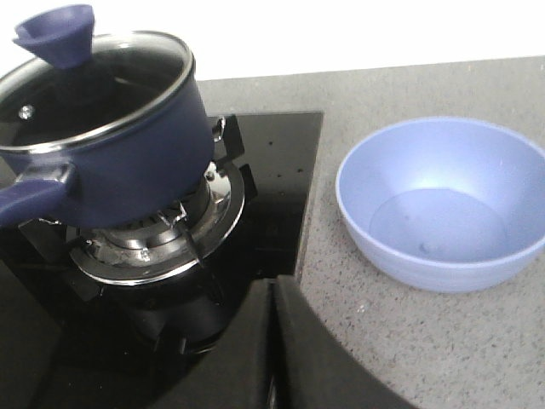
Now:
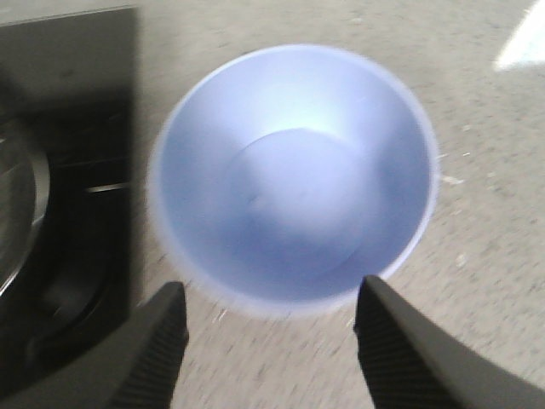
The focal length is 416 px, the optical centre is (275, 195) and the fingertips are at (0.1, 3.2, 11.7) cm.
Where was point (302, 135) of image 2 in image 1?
[446, 193]
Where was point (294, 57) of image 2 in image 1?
[446, 128]
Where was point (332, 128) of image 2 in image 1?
[472, 188]
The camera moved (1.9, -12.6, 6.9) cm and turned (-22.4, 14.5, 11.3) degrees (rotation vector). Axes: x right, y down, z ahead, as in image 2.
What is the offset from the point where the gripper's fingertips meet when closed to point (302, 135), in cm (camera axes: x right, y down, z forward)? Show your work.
Same point in image 1: (446, 193)
Lens distortion: small
With the camera's turn undone = (446, 193) rotated by (22.4, -14.5, -11.3) degrees = (322, 2)
Parallax in y = 2 - 135 = -133 px
Pixels from centre = 2 - 195 = -193 px
Depth = (focal length * move down - pixels from centre * move ahead) / parallax = (416 * (-12.6) - (-193) * 6.9) / (-133) = (-5241.6 - (-1331.7)) / (-133) = -3909.9 / (-133) = 29.4 cm
Right of the camera = (x - centre x) * depth / focal length = (302 - 275) * 29.4 / 416 = 1.9 cm
Down from the camera = (y - centre y) * depth / focal length = (135 - 195) * 29.4 / 416 = -4.2 cm
From the fingertips = (right, down, depth) - fingertips = (1.9, -4.2, 29.4) - (0.1, 3.2, 11.7) = (1.8, -7.4, 17.7) cm
Is that point where the fingertips would close? no
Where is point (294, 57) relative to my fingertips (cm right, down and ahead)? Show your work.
Same point in image 1: (446, 128)
Lens distortion: small
With the camera's turn undone = (446, 128) rotated by (22.4, -14.5, -11.3) degrees = (315, -75)
Parallax in y = -75 - 57 = -132 px
Pixels from centre = -75 - 195 = -270 px
Depth = (focal length * move down - pixels from centre * move ahead) / parallax = (416 * (-12.6) - (-270) * 6.9) / (-132) = (-5241.6 - (-1863)) / (-132) = -3378.6 / (-132) = 25.6 cm
Right of the camera = (x - centre x) * depth / focal length = (294 - 275) * 25.6 / 416 = 1.2 cm
Down from the camera = (y - centre y) * depth / focal length = (57 - 195) * 25.6 / 416 = -8.5 cm
From the fingertips = (right, down, depth) - fingertips = (1.2, -8.5, 25.6) - (0.1, 3.2, 11.7) = (1.1, -11.7, 13.9) cm
Is that point where the fingertips would close? no
